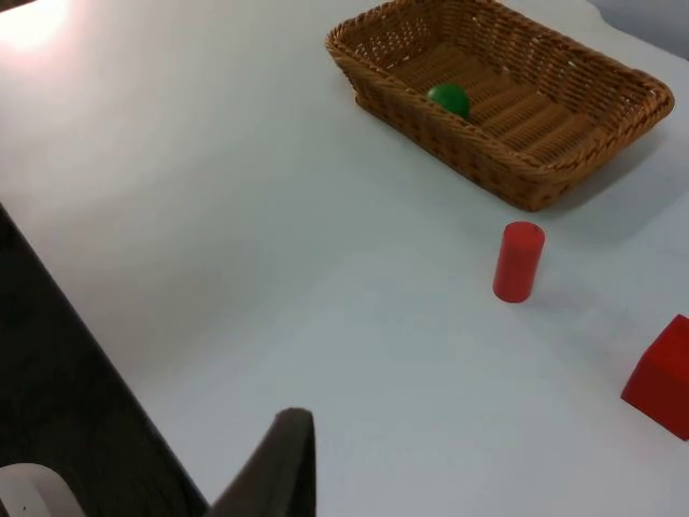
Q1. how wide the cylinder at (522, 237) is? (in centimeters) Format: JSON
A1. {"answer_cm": 2.7}

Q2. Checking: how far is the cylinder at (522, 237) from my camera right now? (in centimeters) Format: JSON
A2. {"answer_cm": 46.1}

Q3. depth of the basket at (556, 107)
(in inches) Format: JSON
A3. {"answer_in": 26.0}

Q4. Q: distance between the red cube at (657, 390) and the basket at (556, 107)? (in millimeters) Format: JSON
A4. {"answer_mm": 345}

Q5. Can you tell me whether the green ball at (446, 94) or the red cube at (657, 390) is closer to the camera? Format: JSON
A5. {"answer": "red cube"}

